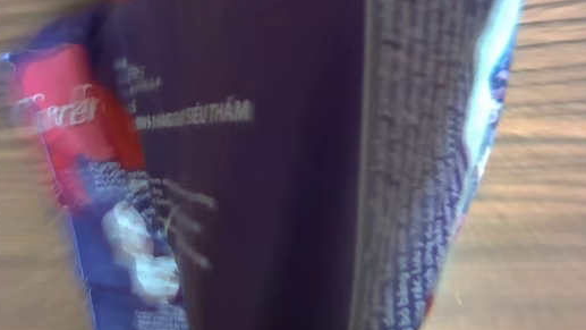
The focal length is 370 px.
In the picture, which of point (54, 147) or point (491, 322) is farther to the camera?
point (491, 322)

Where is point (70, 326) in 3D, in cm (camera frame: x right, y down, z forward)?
(-13.8, 10.0, 22.9)

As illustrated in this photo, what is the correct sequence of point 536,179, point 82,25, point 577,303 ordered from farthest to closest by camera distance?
point 577,303 → point 536,179 → point 82,25

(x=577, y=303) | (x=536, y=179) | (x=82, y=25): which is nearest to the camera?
(x=82, y=25)

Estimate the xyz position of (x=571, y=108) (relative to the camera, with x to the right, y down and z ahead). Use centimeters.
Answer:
(11.1, -2.3, 14.4)

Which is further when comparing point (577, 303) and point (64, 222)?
point (577, 303)

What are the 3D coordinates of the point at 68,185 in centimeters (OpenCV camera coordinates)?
(-8.9, 0.8, 14.6)

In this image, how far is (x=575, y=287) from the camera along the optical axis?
0.677ft

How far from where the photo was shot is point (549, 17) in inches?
4.93

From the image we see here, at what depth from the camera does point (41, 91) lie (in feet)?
0.426

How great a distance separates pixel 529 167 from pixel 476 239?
0.150ft

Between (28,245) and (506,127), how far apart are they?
234 millimetres

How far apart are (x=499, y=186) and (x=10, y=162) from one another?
218 mm

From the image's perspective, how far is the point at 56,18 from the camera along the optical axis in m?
0.126

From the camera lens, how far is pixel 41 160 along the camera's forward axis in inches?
6.27

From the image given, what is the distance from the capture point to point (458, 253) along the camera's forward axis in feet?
0.627

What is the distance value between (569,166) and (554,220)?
0.108ft

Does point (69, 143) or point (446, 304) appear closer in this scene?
point (69, 143)

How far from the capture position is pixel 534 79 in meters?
0.138

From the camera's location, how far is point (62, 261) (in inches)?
7.69

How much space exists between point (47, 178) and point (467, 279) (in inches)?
8.57

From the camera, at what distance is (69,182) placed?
0.475 feet

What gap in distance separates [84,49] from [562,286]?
26.0 cm
